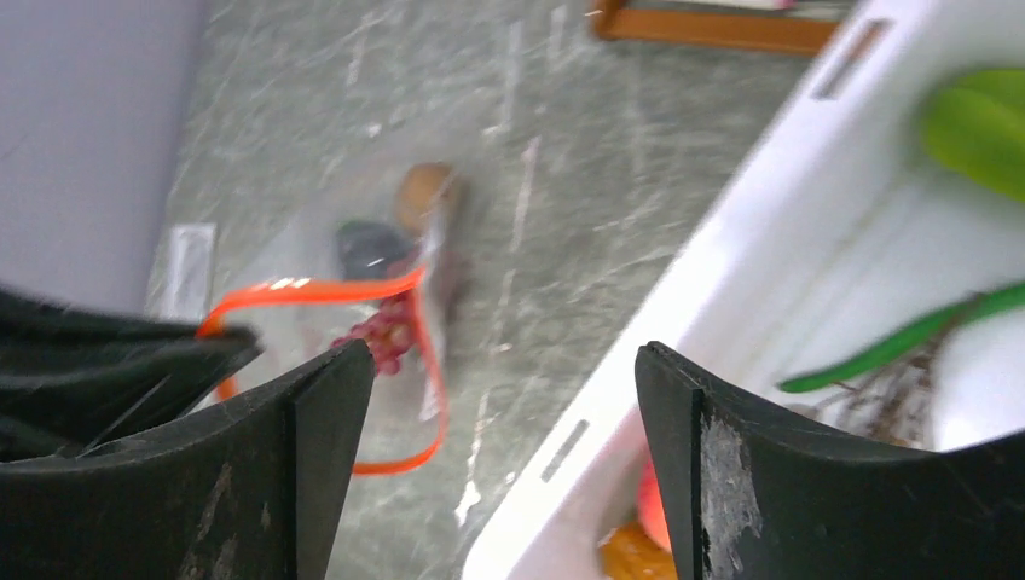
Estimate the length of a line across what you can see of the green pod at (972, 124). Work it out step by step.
Real size: about 5.7 cm
Edge pixels: (972, 74), (972, 179)
Size in pixels = 179 - 74 = 105 px
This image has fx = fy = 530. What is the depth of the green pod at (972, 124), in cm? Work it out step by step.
Depth = focal length * real size / size in pixels = 530 * 5.7 / 105 = 28.8 cm
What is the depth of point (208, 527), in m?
0.073
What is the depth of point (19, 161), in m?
0.544
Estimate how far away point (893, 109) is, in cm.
25.6
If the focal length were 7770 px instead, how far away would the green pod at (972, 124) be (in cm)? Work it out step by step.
Depth = focal length * real size / size in pixels = 7770 * 5.7 / 105 = 421.8 cm
